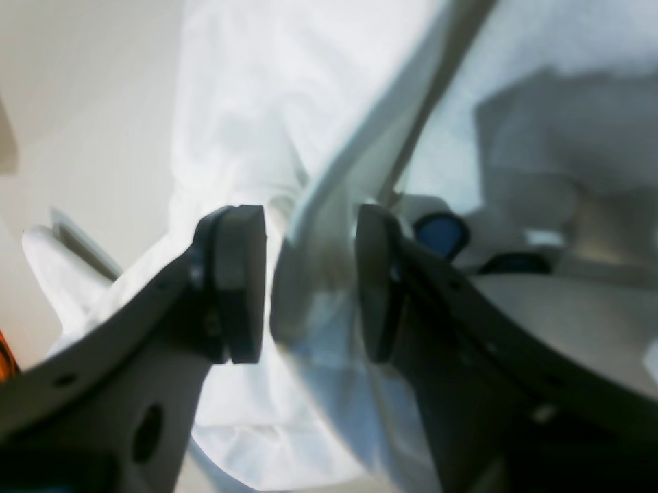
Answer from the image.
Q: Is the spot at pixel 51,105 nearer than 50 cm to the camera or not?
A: Yes
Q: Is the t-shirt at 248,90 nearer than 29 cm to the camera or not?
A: Yes
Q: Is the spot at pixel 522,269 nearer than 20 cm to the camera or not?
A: Yes
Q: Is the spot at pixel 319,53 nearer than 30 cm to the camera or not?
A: Yes
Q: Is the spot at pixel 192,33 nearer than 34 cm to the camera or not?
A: Yes
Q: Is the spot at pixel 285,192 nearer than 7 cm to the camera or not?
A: No
